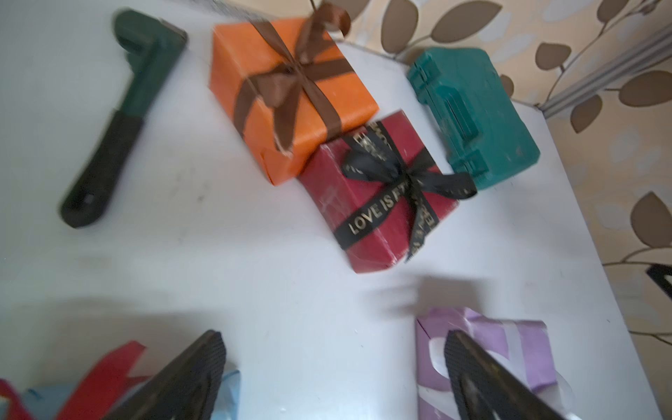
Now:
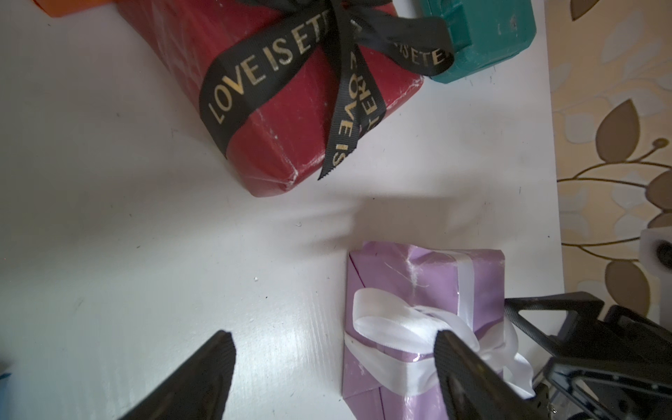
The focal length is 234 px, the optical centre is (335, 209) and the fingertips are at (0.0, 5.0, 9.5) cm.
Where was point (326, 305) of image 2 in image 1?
[402, 361]
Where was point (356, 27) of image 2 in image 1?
[420, 183]
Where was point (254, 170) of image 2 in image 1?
[371, 257]
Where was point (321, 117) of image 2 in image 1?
[406, 229]
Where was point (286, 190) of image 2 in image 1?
[387, 268]
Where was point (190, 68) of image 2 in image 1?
[342, 208]
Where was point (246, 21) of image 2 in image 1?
[371, 188]
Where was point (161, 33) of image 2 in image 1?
[328, 193]
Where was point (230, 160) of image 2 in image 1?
[352, 251]
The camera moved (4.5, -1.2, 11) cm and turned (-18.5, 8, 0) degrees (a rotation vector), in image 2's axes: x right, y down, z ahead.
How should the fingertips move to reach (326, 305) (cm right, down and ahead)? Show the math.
Same point in image 1: (402, 361)
Lens distortion: small, but non-square pixels can throw off triangulation
Depth ≈ 21.1 cm
Right of the camera ≈ -0.8 cm
Down from the camera ≈ 8.1 cm
Offset = (right, down, depth) − fingertips = (-0.8, 8.1, 21.1) − (0.0, 5.0, 9.5) = (-0.8, 3.1, 11.6) cm
If I closed now, would that point be between the fingertips? no
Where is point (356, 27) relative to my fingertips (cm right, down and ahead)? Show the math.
Same point in image 1: (420, 183)
Lens distortion: small, but non-square pixels can throw off triangulation
Depth ≈ 12.7 cm
Right of the camera ≈ 1.2 cm
Down from the camera ≈ -9.3 cm
Offset = (right, down, depth) − fingertips = (1.2, -9.3, 12.7) − (0.0, 5.0, 9.5) = (1.2, -14.3, 3.2) cm
If I closed now, would that point be between the fingertips? no
